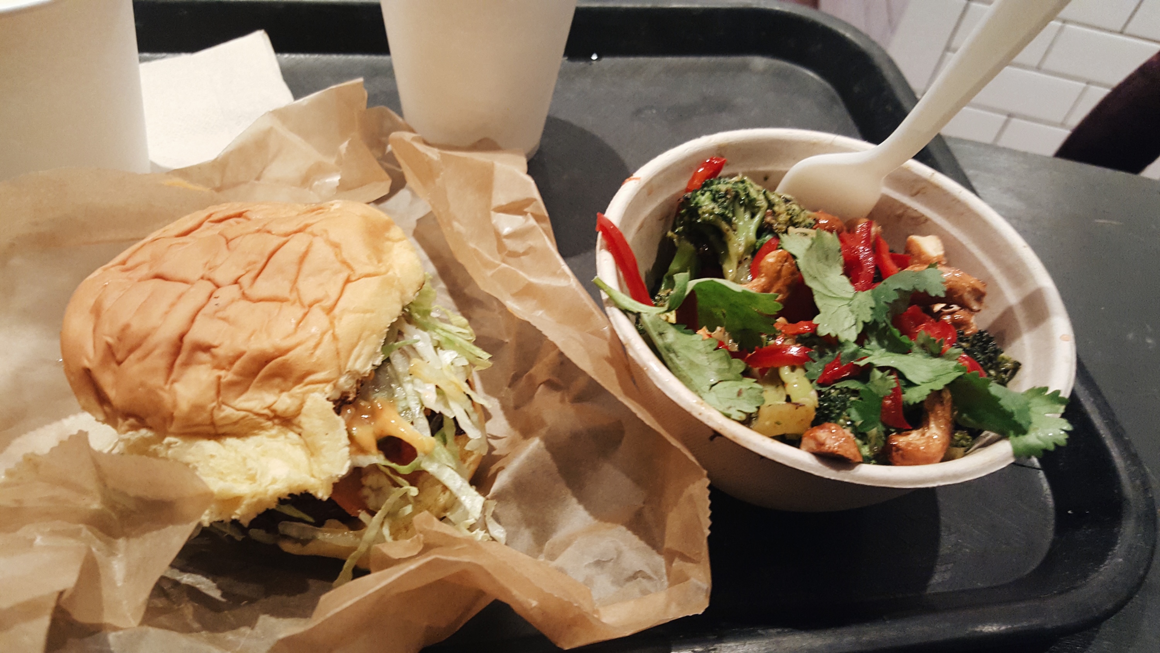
**Question:** What would you say the width of the broccoli floret seen at (734, 219) is? Tell me briefly.
**Answer:** About 4.3 centimetres, judging by the image.

**Question:** Could you tell me the width of the burger seen at (287, 372)? Tell me briefly.
**Answer:** 9.9 centimetres, roughly.

**Question:** Please compare the broccoli floret seen at (734, 219) and the white napkin seen at (208, 99) and say which is nearer to the camera. Tell me briefly.
**Answer:** The broccoli floret is closer to the camera.

**Question:** So how far away from us is the broccoli salad seen at (828, 332) in this picture? Tell me briefly.
**Answer:** About 22.5 centimetres.

**Question:** I need the actual distance from the broccoli salad seen at (828, 332) to the white napkin seen at (208, 99), not the on-screen one. Tell me briefly.
**Answer:** Straight line: 26.3 centimetres.

**Question:** What does the broccoli salad seen at (828, 332) measure lengthwise? Tell me briefly.
**Answer:** 14.3 centimetres, roughly.

